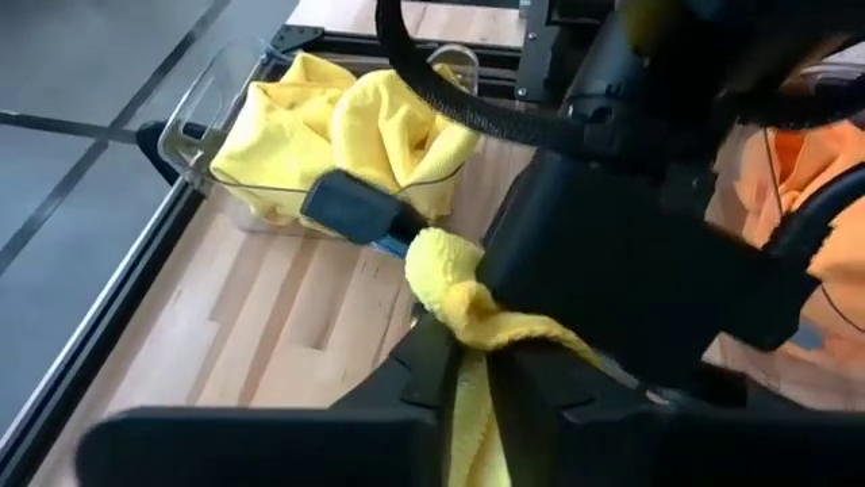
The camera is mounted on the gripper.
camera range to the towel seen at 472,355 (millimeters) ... 95
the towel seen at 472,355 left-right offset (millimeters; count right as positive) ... -2
